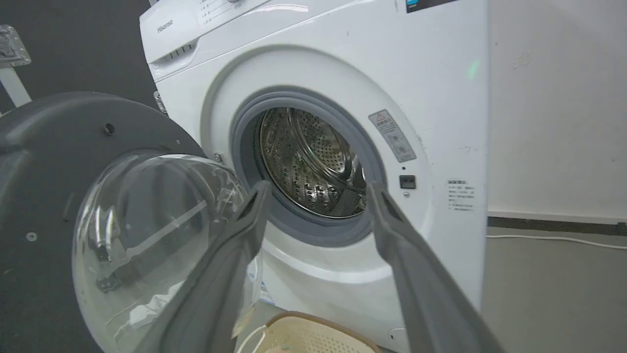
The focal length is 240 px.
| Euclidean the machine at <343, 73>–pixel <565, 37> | 63 cm. |
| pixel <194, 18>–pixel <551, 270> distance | 104 cm. |
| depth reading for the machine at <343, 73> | 32 cm. |
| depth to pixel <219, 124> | 50 cm. |
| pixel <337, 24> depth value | 28 cm. |
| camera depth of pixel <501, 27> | 58 cm. |
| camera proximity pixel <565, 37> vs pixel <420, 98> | Pixel <420, 98>. |
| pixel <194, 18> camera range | 39 cm. |
